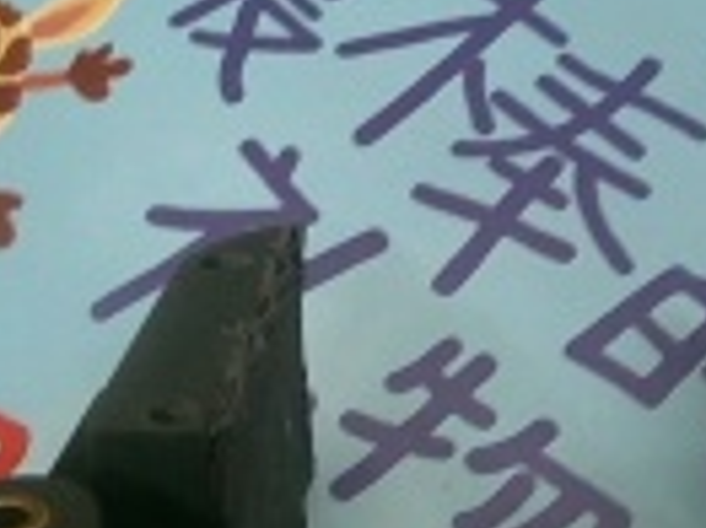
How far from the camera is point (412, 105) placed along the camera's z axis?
0.441ft

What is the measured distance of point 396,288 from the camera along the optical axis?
0.12 metres

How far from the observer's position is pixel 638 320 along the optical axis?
0.12 m

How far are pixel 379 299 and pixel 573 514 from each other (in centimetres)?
3.0

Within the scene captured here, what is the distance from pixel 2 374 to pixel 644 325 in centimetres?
6.5

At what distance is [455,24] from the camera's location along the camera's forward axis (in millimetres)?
140

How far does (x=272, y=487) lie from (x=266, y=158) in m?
0.06

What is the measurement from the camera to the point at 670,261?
0.394ft

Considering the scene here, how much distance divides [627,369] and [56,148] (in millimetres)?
69

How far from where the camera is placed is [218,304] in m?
0.08

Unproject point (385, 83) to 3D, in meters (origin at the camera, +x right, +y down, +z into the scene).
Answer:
(0.004, -0.021, 0.137)

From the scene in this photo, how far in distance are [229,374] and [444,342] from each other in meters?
0.05

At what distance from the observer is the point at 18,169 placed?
0.14 meters

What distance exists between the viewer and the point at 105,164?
135mm

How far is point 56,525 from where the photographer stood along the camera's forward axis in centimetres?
6.5

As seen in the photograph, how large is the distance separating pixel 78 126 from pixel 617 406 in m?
0.07

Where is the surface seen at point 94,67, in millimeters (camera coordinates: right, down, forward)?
(-31, -24, 143)

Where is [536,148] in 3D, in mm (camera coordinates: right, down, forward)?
(21, -13, 129)
